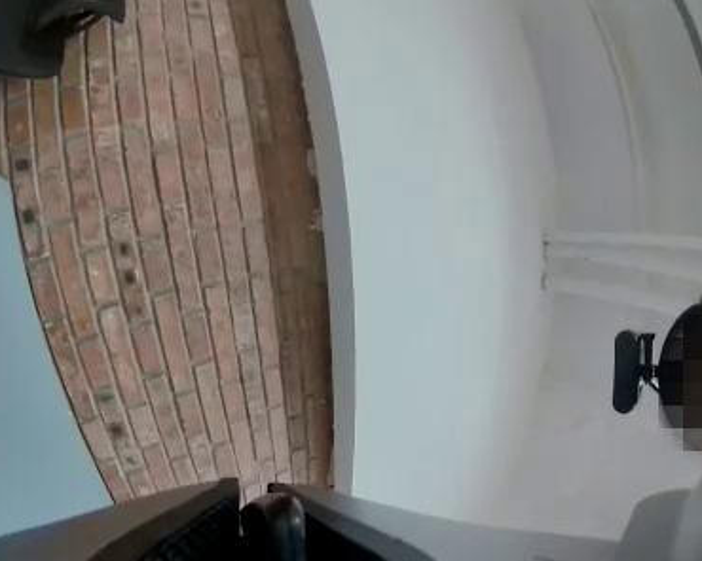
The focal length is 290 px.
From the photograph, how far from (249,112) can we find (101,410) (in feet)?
2.57

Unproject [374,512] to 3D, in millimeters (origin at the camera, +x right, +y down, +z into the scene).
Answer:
(12, 65, 69)

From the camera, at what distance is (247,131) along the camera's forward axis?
0.63 meters

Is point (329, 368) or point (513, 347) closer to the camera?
point (329, 368)

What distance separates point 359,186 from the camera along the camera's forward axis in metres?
0.66

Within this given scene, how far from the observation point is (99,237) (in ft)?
1.40

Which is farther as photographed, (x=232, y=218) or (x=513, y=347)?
(x=513, y=347)

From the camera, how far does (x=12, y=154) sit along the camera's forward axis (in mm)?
299

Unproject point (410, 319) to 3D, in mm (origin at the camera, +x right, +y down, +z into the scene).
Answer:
(163, 101, 803)

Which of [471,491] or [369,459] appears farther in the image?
[471,491]

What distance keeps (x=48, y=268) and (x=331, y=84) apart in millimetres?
710

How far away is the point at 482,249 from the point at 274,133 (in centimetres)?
75.2

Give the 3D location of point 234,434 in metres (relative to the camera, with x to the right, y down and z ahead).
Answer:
(-0.290, 0.407, 0.635)

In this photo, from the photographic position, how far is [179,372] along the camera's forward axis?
21.22 inches

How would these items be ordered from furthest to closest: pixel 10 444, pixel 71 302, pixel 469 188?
pixel 469 188
pixel 71 302
pixel 10 444

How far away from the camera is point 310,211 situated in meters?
0.75

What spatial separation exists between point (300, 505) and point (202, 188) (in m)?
0.64

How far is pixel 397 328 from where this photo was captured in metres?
0.77

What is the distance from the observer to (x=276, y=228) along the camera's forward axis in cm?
68.9

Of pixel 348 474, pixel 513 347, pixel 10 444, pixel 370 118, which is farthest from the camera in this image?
pixel 513 347

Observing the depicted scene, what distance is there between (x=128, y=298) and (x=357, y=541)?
0.61 meters

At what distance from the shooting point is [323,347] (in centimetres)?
80.3

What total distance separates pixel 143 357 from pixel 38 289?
26.8 centimetres
